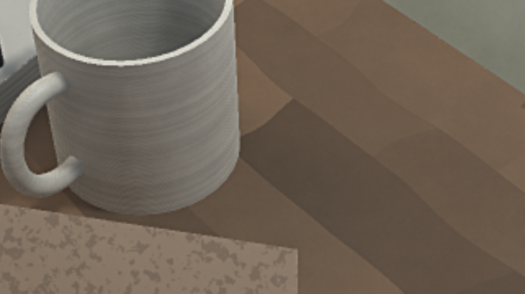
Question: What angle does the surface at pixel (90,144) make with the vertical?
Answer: 0°

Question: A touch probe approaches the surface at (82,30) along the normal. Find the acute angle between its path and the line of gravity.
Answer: 90°

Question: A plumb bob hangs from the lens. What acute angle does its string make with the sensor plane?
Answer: 44°

